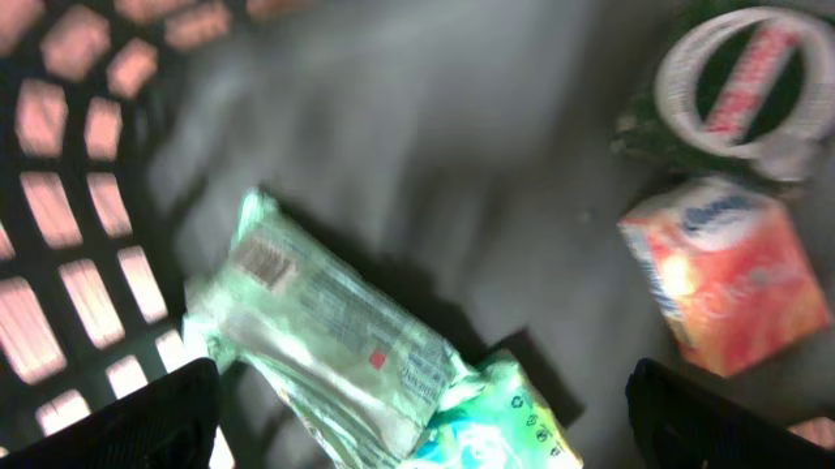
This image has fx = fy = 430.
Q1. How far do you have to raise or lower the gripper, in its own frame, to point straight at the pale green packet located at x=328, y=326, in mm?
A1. It's 28 millimetres down in the gripper's frame.

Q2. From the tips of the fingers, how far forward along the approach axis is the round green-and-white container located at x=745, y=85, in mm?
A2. Around 88 millimetres forward.

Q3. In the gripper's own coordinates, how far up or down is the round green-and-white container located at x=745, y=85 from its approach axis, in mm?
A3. You'd move 54 millimetres up.

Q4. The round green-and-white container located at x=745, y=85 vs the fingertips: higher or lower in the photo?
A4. In the photo, the round green-and-white container located at x=745, y=85 appears higher than the fingertips.

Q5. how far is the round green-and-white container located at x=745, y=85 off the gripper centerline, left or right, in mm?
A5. Just about 117 millimetres right.

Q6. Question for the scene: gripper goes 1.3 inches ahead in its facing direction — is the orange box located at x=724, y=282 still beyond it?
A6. Yes.

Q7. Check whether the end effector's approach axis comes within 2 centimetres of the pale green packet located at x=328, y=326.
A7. No.

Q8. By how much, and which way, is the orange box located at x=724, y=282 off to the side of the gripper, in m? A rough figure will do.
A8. 0.12 metres right, roughly.

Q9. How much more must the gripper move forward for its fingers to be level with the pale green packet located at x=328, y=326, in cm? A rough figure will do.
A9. About 6 centimetres.

